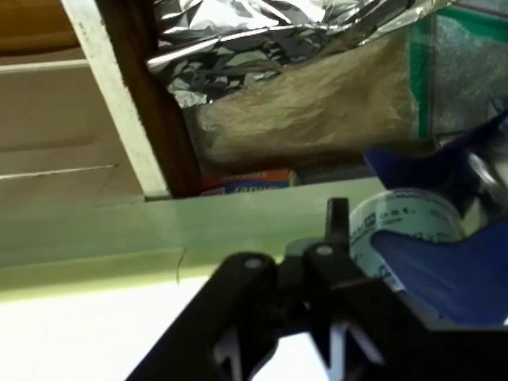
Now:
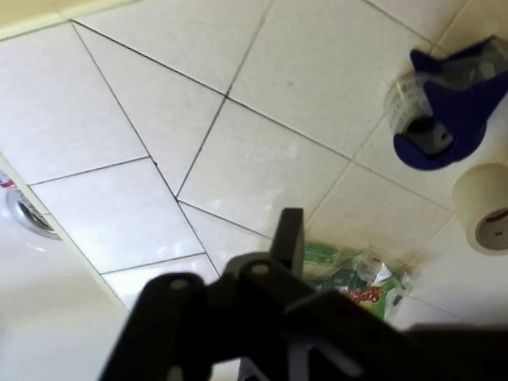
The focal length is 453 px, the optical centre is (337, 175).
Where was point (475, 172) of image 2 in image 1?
out of view
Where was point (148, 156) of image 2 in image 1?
out of view
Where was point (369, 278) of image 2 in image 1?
out of view
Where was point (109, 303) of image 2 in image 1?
out of view
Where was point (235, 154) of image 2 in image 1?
out of view
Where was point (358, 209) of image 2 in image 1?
out of view
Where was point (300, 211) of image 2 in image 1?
on the gripper
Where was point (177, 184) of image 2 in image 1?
out of view
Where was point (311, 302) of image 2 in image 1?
on the gripper
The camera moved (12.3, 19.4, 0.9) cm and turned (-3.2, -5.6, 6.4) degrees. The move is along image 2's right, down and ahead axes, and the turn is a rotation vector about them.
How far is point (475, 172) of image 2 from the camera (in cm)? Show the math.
Match in image 1: out of view, so can't triangulate
Depth ≈ 37.1 cm
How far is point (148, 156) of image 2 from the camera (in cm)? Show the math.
Match in image 1: out of view, so can't triangulate
Depth ≈ 35.7 cm
